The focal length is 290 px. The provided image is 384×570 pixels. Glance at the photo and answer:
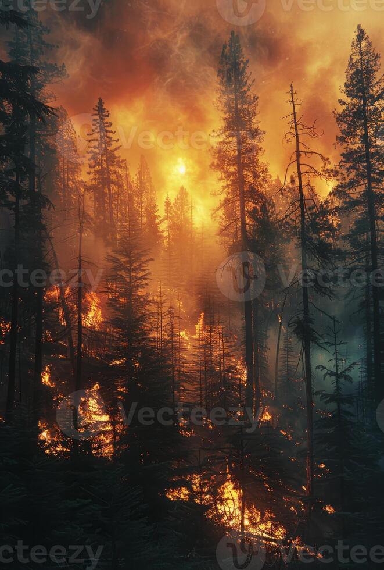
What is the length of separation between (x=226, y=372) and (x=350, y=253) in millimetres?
13289

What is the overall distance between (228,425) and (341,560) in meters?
12.0

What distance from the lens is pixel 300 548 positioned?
1179cm

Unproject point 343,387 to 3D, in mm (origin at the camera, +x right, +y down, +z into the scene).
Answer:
(23825, 16173, 46031)

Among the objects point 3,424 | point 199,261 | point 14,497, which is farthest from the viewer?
point 199,261

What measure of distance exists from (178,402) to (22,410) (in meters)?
13.6

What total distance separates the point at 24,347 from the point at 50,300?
173 inches

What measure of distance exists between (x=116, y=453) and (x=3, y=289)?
43.6 ft

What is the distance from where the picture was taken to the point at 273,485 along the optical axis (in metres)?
12.9

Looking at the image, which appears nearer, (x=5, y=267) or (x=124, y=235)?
(x=124, y=235)

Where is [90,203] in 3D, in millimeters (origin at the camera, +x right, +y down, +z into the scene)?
(-27234, -21991, 78625)

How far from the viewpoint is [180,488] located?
12852 millimetres

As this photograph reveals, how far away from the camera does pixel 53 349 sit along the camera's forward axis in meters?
25.7

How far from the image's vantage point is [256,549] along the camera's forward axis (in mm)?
11133

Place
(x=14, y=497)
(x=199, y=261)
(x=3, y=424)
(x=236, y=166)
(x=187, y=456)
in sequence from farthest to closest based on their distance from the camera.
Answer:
(x=199, y=261), (x=236, y=166), (x=187, y=456), (x=3, y=424), (x=14, y=497)

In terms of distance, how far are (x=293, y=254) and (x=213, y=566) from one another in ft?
204

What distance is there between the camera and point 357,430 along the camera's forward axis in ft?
51.9

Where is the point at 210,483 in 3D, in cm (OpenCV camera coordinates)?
(73, 803, 1181)

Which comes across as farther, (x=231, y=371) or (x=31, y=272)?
(x=231, y=371)

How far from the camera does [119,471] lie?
6.44 metres

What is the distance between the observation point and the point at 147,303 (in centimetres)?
1841

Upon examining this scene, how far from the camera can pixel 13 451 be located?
24.1 ft

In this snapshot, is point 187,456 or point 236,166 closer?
point 187,456
